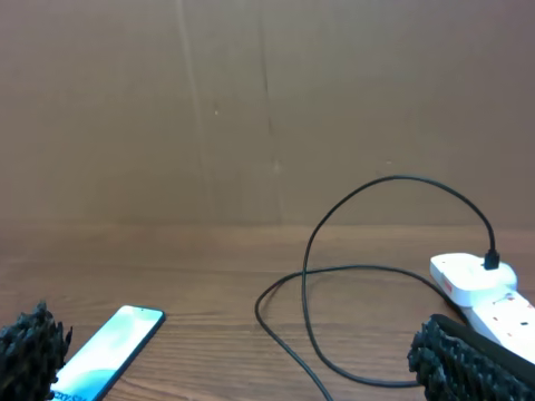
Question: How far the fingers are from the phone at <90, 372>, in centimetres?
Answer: 39.8 centimetres

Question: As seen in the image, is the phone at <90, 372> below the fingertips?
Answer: yes

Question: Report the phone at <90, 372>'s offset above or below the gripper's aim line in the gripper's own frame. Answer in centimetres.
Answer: 28.0 centimetres down

